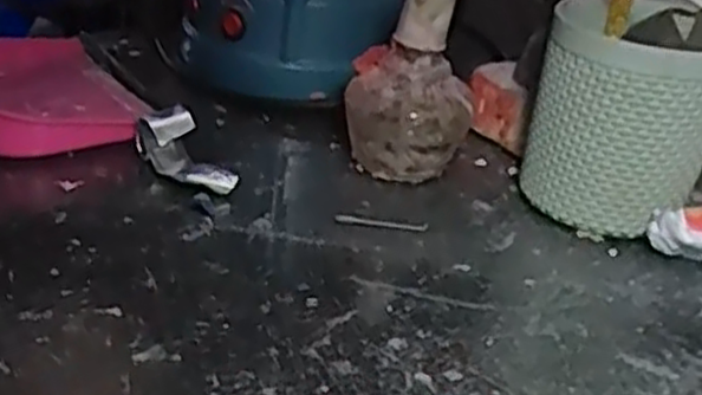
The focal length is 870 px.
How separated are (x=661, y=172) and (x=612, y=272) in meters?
0.057

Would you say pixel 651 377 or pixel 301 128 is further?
pixel 301 128

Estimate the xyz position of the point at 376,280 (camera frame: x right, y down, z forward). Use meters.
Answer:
(0.011, 0.041, 0.433)

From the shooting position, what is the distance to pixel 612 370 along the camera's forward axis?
0.400m

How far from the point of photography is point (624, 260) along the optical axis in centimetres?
48.9

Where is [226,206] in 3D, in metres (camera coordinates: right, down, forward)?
(-0.069, 0.005, 0.476)

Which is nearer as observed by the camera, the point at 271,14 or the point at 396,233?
the point at 396,233

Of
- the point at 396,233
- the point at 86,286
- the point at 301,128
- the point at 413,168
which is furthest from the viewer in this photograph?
the point at 301,128

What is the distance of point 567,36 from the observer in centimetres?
47.4

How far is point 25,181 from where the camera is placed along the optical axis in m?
0.476

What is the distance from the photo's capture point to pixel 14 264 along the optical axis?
40.2cm

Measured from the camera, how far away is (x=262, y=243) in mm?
449

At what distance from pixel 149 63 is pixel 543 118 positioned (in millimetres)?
331

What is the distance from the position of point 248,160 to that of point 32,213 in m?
0.140

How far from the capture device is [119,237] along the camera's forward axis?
43.4cm

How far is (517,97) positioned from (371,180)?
12.3 centimetres

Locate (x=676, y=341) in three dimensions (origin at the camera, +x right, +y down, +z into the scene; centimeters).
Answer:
(14.7, 6.6, 42.9)

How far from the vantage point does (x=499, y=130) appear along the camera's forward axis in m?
0.589

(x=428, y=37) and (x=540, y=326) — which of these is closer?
(x=540, y=326)

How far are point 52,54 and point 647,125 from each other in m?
0.401

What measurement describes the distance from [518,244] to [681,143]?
3.65 inches

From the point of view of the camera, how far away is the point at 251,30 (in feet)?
1.915

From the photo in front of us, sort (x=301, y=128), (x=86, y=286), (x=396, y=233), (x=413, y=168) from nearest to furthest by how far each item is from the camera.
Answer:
(x=86, y=286), (x=396, y=233), (x=413, y=168), (x=301, y=128)
